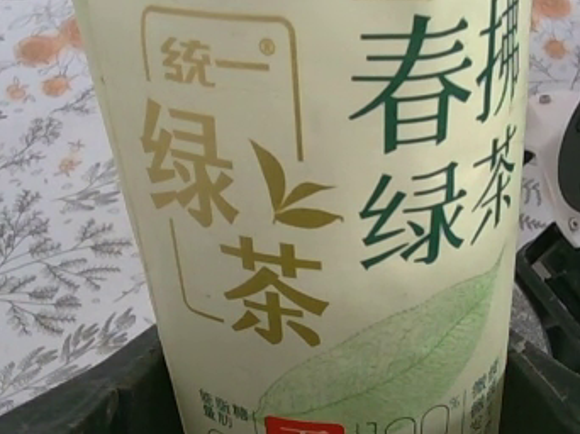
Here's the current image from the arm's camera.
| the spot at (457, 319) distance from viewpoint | 9 centimetres |
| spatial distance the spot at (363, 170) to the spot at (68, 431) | 5 centimetres |
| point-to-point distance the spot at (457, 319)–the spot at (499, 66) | 3 centimetres |
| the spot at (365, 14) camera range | 7 centimetres |
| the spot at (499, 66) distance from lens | 8 centimetres |
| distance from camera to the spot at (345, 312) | 8 centimetres |
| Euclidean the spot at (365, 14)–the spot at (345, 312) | 4 centimetres |
